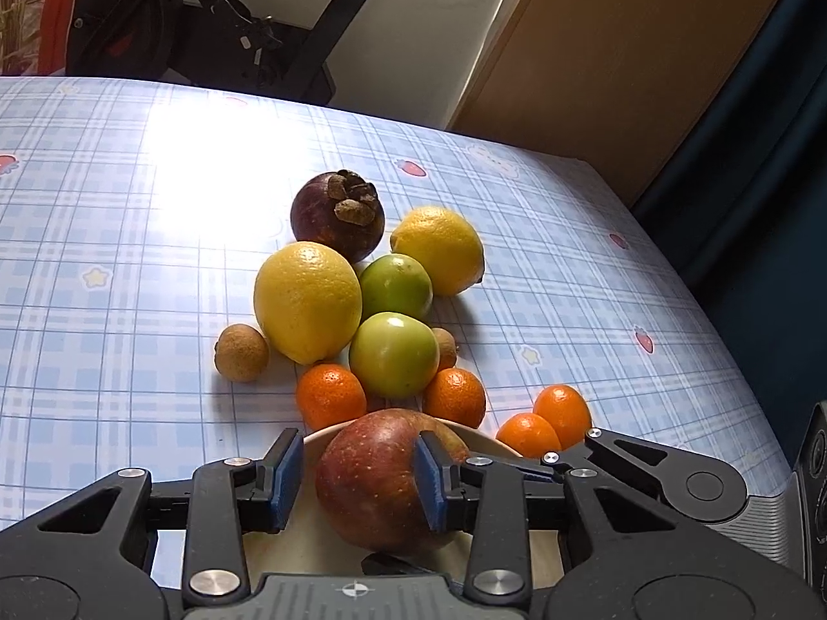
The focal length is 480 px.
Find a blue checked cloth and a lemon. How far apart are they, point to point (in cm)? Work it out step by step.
Blue checked cloth: pixel (60, 245), depth ~ 25.0 cm
Lemon: pixel (307, 298), depth ~ 22.5 cm
Difference across the image ~ 16.1 cm
Depth difference = 25.0 - 22.5 = 2.5 cm
Distance = sqrt(difference across the image**2 + depth difference**2) = sqrt(16.1**2 + 2.5**2) = 16.3 cm
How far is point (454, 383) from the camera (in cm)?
24.3
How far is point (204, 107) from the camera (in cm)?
39.3
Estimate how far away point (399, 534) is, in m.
0.153
